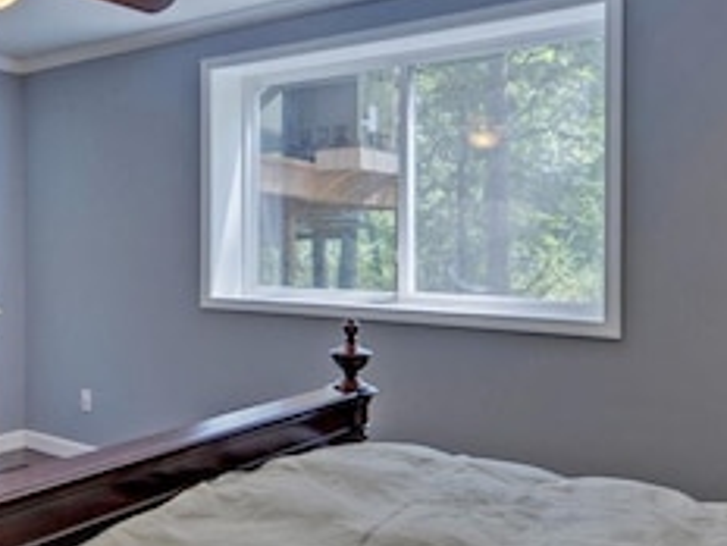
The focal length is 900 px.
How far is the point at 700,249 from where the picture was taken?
11.4 ft

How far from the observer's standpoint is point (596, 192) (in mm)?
3735

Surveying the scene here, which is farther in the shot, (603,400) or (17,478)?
(603,400)

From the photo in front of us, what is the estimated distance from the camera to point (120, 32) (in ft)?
15.3

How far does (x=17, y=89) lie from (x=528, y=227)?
10.4ft

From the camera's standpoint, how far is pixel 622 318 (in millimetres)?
3570

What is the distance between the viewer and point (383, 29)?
4.04m

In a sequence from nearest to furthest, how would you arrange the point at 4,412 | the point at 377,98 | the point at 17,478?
the point at 17,478 < the point at 377,98 < the point at 4,412

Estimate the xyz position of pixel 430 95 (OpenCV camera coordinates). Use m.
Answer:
(0.26, -0.76, 4.15)

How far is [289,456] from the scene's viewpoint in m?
2.13

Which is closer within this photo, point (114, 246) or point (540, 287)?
point (540, 287)

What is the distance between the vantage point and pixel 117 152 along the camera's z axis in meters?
4.86

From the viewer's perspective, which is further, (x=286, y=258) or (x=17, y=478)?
(x=286, y=258)

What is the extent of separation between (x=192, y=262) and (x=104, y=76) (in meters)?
1.20

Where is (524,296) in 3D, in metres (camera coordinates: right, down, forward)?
(0.62, 0.11, 3.89)

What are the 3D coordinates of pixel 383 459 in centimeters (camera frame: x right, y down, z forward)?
(4, 43, 212)

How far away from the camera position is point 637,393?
3545 mm

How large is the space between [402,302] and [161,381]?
1434mm

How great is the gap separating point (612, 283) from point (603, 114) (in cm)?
64

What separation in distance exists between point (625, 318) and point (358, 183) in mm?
1367

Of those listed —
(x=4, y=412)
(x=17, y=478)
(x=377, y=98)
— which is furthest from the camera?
(x=4, y=412)

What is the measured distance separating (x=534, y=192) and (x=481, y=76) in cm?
56

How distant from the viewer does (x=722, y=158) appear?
343cm
